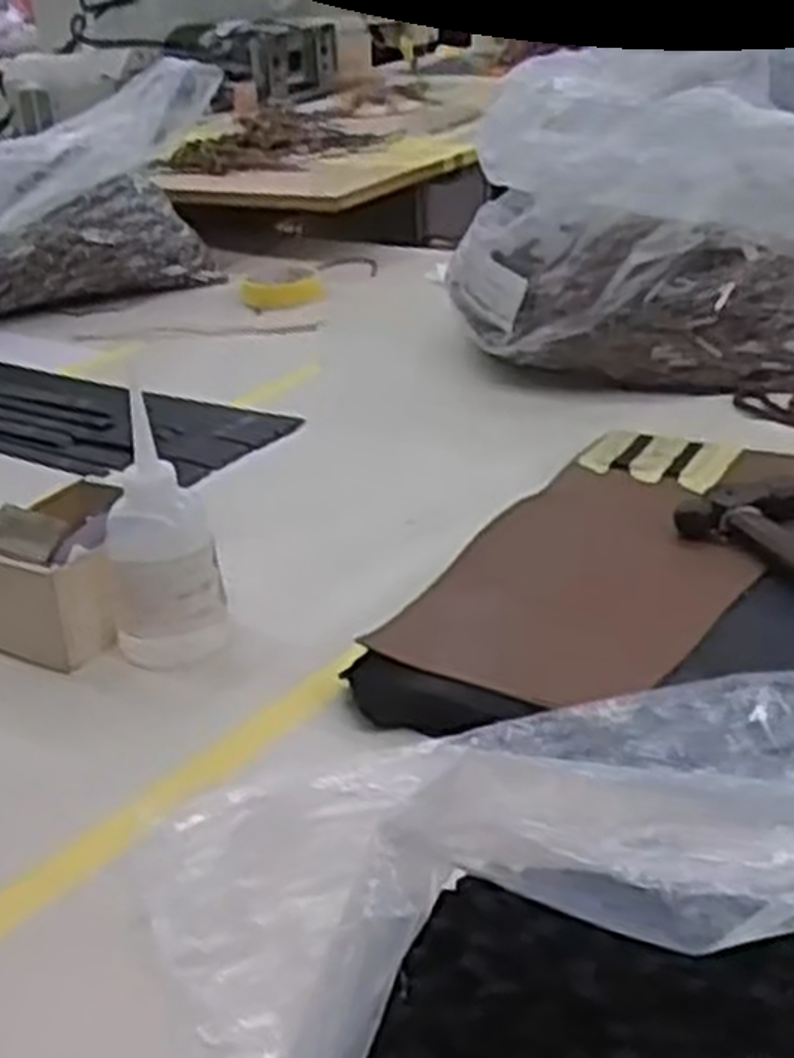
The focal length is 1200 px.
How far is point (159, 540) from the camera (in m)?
0.642
